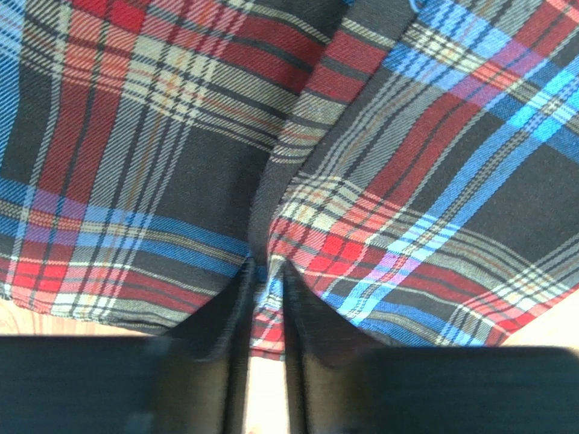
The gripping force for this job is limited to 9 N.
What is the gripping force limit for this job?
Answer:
The gripping force limit is 9 N.
At what distance from the camera does pixel 374,184 appear? [millimeters] Answer in JSON.
Answer:
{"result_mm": 148}
Estimate the camera's range to the tartan cloth @ 460,172. [millimeters] Answer in JSON.
Answer:
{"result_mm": 151}
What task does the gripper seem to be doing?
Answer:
It seems to be grasping a piece of fabric, perhaps to move or fold it.
Quick one: depth of pixel 432,88? [millimeters] Answer in JSON.
Answer:
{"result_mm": 128}
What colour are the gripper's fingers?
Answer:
The gripper's fingers are black.
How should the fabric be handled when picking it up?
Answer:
Pinch a raised fold gently and lift slowly so the fabric doesn't slip or snag.
What's the additional depth of pixel 527,234 compared with pixel 205,130? [millimeters] Answer in JSON.
Answer:
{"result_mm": 44}
